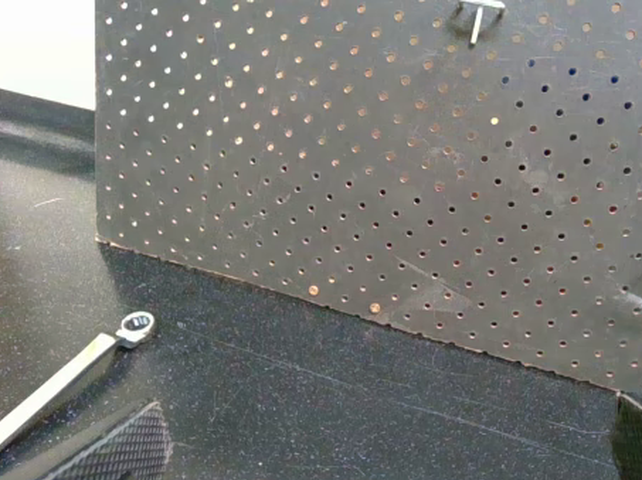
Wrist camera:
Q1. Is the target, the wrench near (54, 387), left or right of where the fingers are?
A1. Left

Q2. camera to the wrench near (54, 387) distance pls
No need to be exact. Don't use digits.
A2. Twenty-six centimetres

